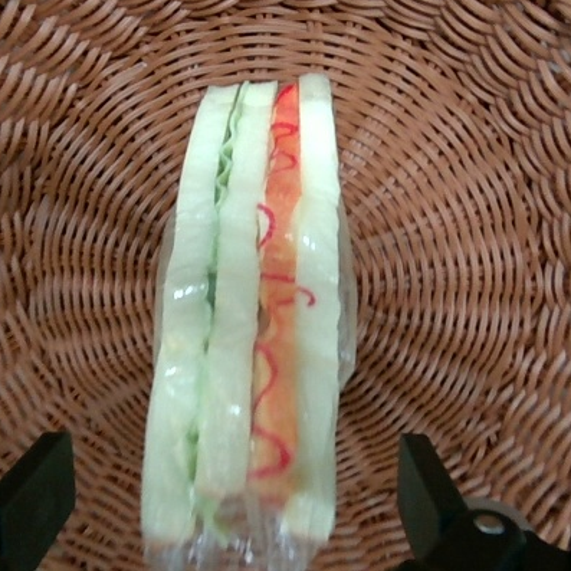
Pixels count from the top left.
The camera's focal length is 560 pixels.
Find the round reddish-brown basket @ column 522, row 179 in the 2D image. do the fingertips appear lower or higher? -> lower
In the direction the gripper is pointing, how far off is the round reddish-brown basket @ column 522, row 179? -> 2.8 in
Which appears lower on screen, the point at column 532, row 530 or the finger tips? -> the point at column 532, row 530
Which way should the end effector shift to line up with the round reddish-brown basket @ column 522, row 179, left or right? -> right
